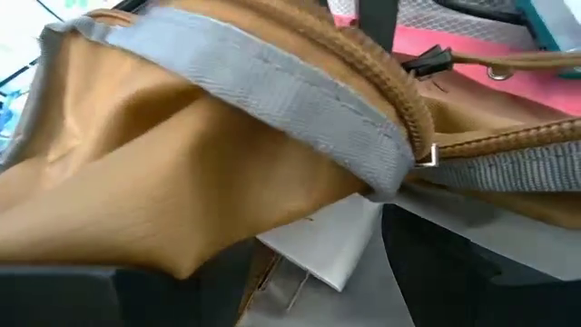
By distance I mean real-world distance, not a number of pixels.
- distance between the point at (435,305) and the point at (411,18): 8.1 inches
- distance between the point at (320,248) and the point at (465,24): 7.2 inches
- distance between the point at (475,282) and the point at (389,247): 1.5 inches
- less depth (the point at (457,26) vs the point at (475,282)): the point at (475,282)
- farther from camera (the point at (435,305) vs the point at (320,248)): the point at (320,248)
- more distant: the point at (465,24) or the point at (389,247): the point at (465,24)
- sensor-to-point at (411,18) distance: 8.4 inches
